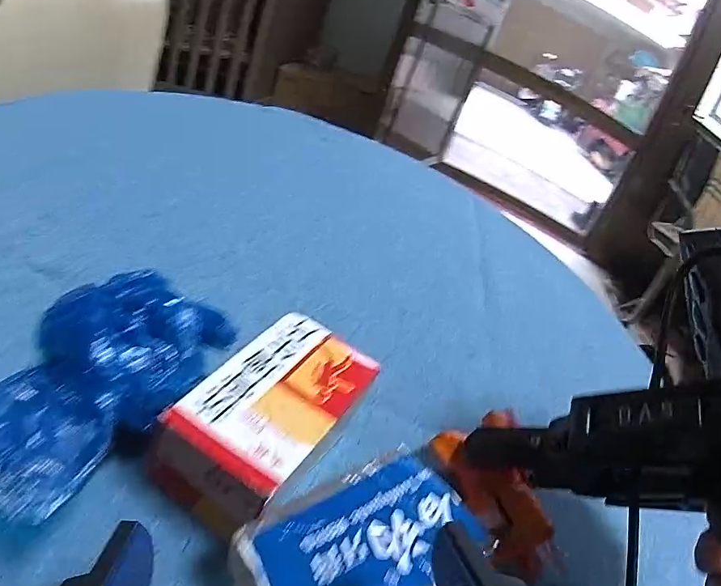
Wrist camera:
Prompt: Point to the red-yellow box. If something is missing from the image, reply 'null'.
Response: (270,405)

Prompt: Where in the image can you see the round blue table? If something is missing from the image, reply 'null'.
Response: (209,210)

